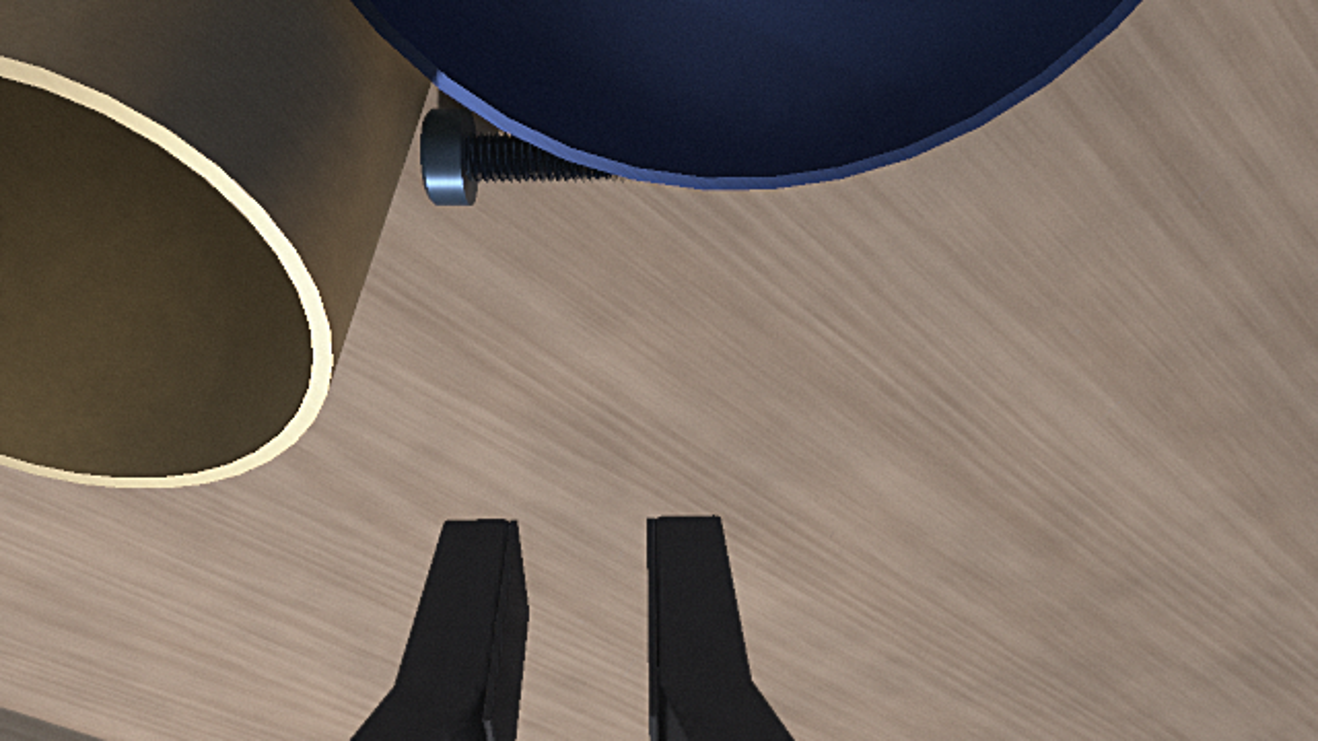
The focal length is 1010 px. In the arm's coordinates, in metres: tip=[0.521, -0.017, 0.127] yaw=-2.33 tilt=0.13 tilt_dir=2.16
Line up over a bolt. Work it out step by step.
Bolt: at (482, 157)
Where the gripper would land: (618, 113)
Error right in the picture ≈ -0.030 m
Error up in the picture ≈ -0.003 m
Picture right, in the arm's axes = (cos(yaw), sin(yaw)) = (cos(-2.33), sin(-2.33)) = (-0.688, -0.725)
Picture up, in the arm's axes = (-sin(yaw), cos(yaw)) = (0.725, -0.688)
Move = error right × picture right + error up × picture up = -0.030 × (-0.688, -0.725) + (-0.003) × (0.725, -0.688) = (0.018, 0.024) m
Goal = tip + move = (0.521, -0.017) + (0.018, 0.024) = (0.539, 0.007) m
Distance to move = √(0.018² + 0.024²) = 0.030 m
Lined up before moving (within 0.02 m)? 0.030 ≥ 0.02, so no
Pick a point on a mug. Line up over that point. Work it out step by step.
Mug: at (155, 256)
Where the gripper would land: (618, 113)
Error right in the picture ≈ -0.101 m
Error up in the picture ≈ -0.011 m
Picture right, in the arm's axes = (cos(yaw), sin(yaw)) = (cos(-2.33), sin(-2.33)) = (-0.688, -0.725)
Picture up, in the arm's axes = (-sin(yaw), cos(yaw)) = (0.725, -0.688)
Move = error right × picture right + error up × picture up = -0.101 × (-0.688, -0.725) + (-0.011) × (0.725, -0.688) = (0.062, 0.081) m
Goal = tip + move = (0.521, -0.017) + (0.062, 0.081) = (0.583, 0.064) m
Distance to move = √(0.062² + 0.081²) = 0.102 m
Lined up before moving (within 0.02 m)? 0.102 ≥ 0.02, so no
